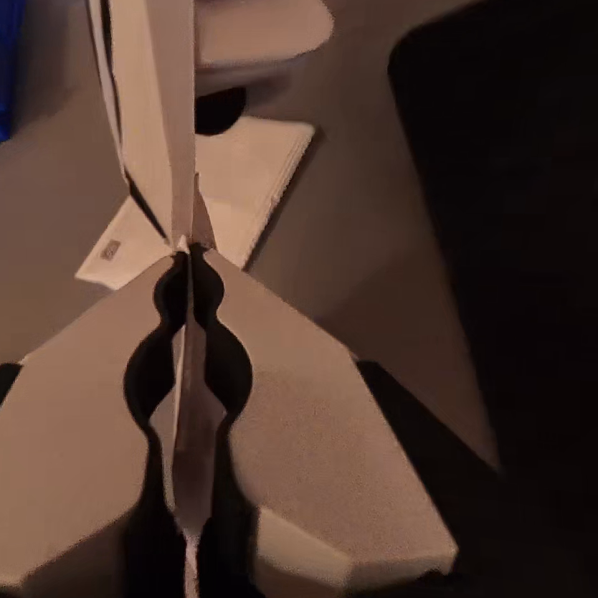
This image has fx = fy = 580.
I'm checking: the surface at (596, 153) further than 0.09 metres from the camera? yes
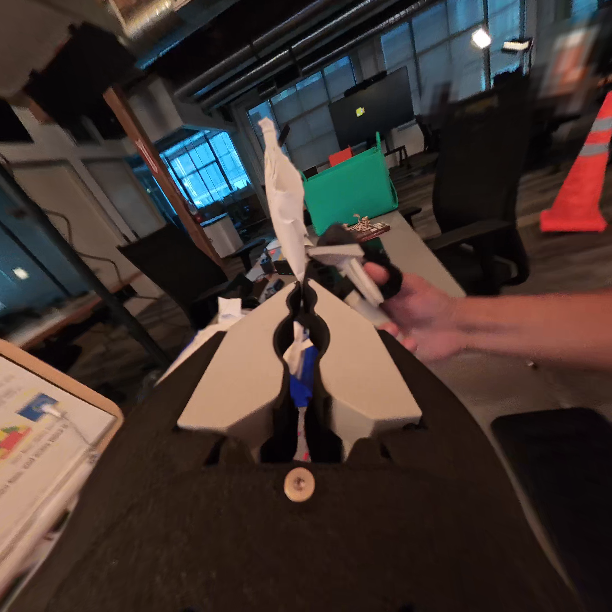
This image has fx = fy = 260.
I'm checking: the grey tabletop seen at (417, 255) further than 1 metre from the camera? no
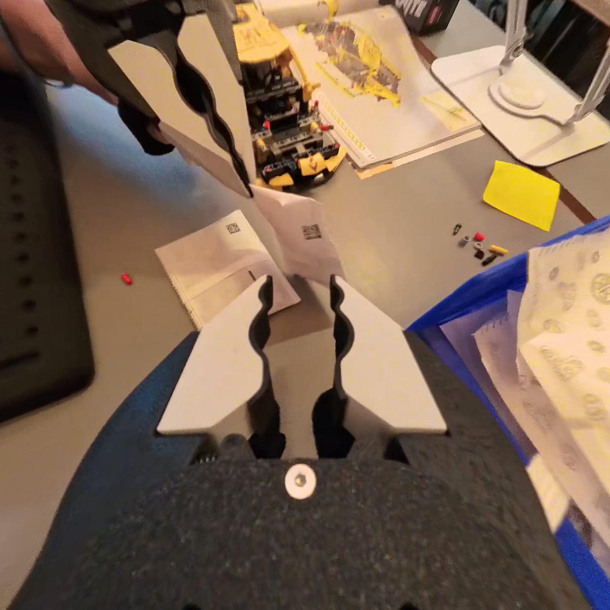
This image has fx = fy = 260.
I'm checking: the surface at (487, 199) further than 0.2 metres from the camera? yes
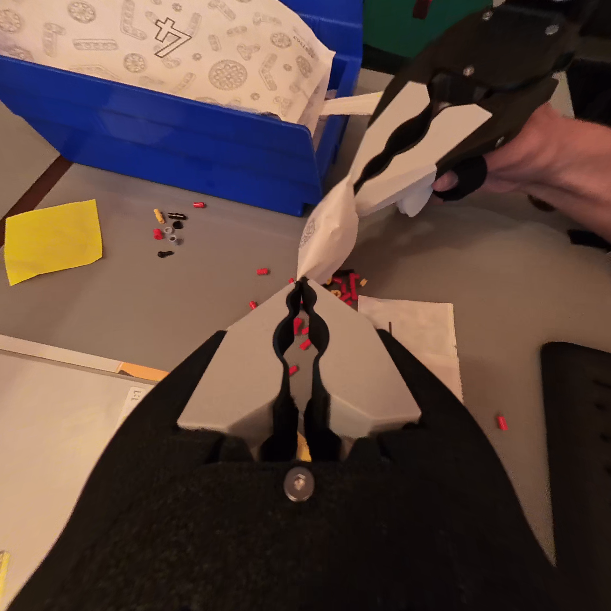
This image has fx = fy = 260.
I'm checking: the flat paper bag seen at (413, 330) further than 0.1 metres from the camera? yes
